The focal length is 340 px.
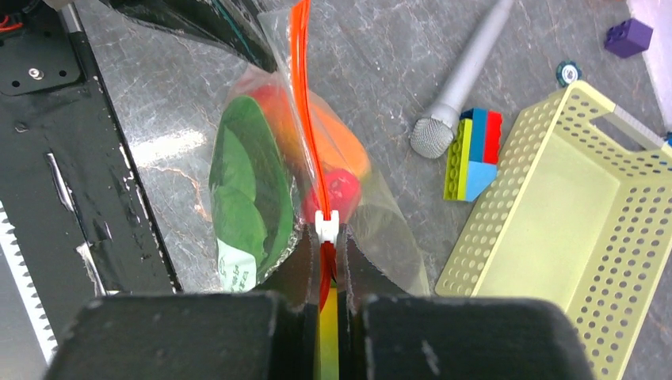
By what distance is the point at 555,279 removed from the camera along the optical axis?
0.452 m

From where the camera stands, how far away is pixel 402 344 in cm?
3.1

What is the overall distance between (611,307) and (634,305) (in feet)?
0.078

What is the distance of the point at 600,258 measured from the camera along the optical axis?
45.1 centimetres

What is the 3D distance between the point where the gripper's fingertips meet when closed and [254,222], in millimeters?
44

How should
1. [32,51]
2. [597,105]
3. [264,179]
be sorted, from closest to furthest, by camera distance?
[264,179]
[32,51]
[597,105]

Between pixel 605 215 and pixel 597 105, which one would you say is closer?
pixel 597 105

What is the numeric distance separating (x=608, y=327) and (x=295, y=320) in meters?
0.508

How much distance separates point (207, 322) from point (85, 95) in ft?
1.322

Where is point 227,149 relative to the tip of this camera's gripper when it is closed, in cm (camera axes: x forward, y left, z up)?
(3.9, 5.7, 4.0)

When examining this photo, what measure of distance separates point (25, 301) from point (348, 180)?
1.152 feet

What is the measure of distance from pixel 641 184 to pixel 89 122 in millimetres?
669

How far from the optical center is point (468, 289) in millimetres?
350

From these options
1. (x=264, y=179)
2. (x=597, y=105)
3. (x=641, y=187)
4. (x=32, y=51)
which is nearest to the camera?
(x=264, y=179)

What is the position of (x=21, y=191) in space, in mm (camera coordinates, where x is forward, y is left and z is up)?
(323, 297, -1)

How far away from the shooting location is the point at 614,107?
0.384 metres

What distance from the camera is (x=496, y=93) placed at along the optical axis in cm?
44.6

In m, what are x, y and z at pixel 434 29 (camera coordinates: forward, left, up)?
(0.429, -0.126, 0.204)

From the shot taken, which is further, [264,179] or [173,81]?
[173,81]

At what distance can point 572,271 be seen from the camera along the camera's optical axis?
18.02 inches

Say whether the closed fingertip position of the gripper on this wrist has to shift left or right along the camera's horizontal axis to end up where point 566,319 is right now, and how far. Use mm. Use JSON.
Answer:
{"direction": "right", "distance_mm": 24}

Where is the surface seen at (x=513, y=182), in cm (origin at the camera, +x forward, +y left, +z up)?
(37.7, -19.8, 1.0)

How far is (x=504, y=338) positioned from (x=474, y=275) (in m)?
0.354

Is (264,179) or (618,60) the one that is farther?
(618,60)

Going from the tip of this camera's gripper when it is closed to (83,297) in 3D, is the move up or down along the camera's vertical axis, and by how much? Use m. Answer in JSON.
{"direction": "down", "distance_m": 0.087}

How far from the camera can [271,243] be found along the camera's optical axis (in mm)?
163

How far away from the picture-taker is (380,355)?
31 millimetres
